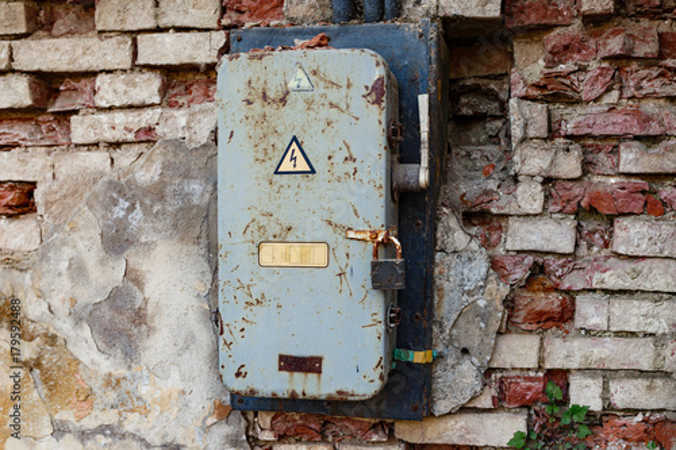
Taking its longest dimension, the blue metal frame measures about 0.8 metres.
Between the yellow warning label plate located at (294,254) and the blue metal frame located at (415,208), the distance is 0.3 metres.
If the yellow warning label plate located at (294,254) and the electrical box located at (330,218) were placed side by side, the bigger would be the electrical box.
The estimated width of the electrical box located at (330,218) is 0.4 metres.
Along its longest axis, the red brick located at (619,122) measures 0.2 metres.
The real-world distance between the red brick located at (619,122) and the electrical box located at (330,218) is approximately 0.6 metres.
